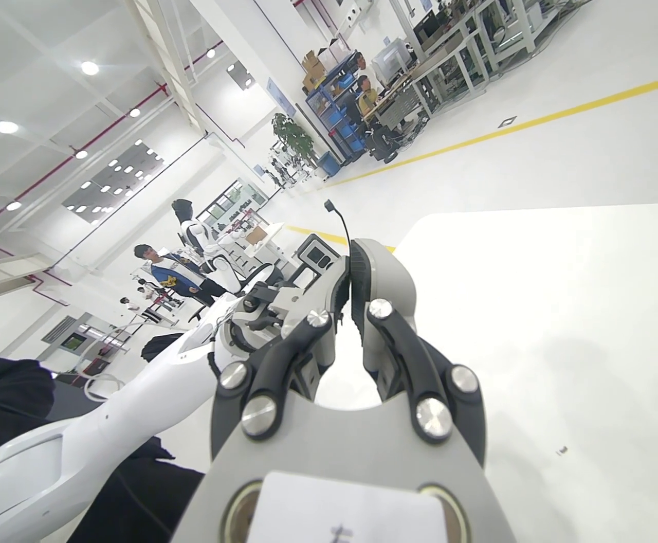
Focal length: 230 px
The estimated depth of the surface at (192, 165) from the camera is 582.1 cm.
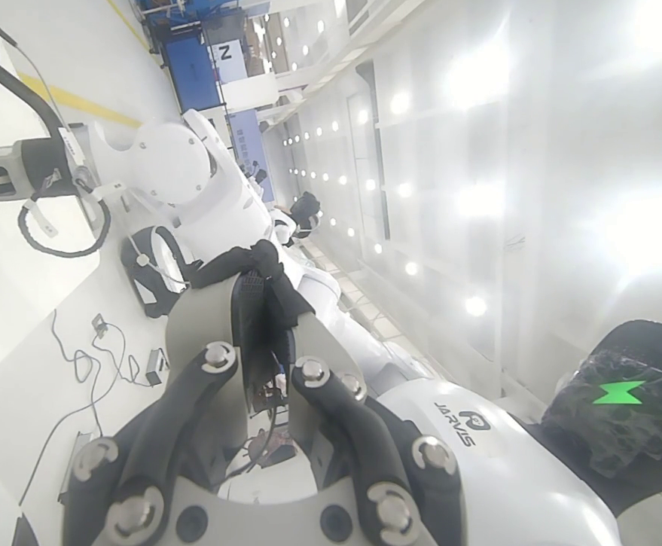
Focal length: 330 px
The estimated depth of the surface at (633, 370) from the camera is 50.8 cm.
